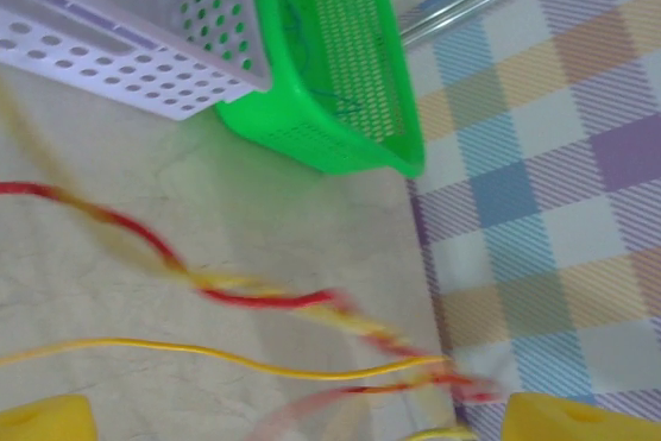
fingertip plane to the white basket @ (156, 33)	184 mm
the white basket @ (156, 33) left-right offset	68 mm left
